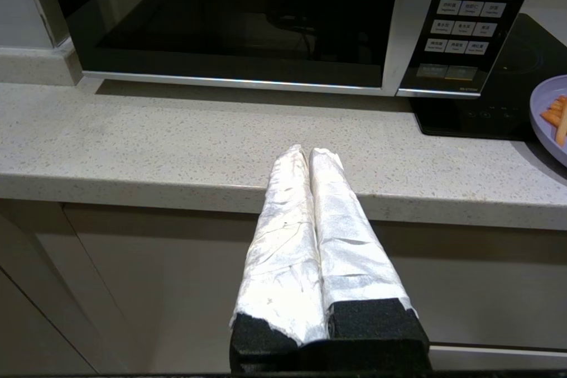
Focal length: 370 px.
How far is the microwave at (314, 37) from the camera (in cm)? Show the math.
Actual size ≈ 47.5 cm
Opposite edges: (71, 37), (506, 37)
Apparent size = 506 − 71 = 435 px
Depth = focal length × actual size / apparent size = 370 × 47.5 / 435 = 40.4 cm
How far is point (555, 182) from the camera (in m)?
0.371
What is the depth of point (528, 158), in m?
0.397
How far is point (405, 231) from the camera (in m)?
0.406
